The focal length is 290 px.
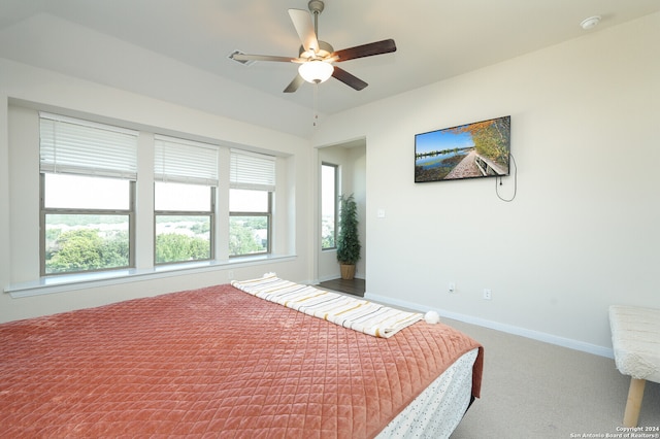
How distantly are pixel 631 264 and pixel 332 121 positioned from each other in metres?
3.95

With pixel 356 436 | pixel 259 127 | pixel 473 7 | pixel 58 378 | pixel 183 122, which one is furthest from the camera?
pixel 259 127

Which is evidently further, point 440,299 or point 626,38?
point 440,299

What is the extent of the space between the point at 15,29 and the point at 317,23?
2394 millimetres

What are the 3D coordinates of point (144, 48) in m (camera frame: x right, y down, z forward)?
(-1.81, -1.67, 2.88)

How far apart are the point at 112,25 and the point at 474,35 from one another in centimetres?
318

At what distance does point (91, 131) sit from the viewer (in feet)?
10.4

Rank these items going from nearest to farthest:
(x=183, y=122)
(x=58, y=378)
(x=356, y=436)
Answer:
(x=356, y=436), (x=58, y=378), (x=183, y=122)

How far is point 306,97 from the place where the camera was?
13.5ft

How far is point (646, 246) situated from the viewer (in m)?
2.47

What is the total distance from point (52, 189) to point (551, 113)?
509cm

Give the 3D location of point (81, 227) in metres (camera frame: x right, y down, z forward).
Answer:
(-2.73, 0.09, 3.24)

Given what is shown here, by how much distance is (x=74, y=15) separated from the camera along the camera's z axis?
240 cm

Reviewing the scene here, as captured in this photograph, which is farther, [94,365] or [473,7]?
[473,7]

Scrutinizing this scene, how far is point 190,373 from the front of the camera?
3.82ft

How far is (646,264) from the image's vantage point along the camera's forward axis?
2473 mm

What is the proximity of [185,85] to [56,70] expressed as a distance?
1100 millimetres

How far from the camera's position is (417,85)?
12.1 ft

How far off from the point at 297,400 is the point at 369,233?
3470mm

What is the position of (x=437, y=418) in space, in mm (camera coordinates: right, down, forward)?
(490, 907, 1340)

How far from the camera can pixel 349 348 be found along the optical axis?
54.5 inches

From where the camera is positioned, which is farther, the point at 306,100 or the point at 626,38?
the point at 306,100

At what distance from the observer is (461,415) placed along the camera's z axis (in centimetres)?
161
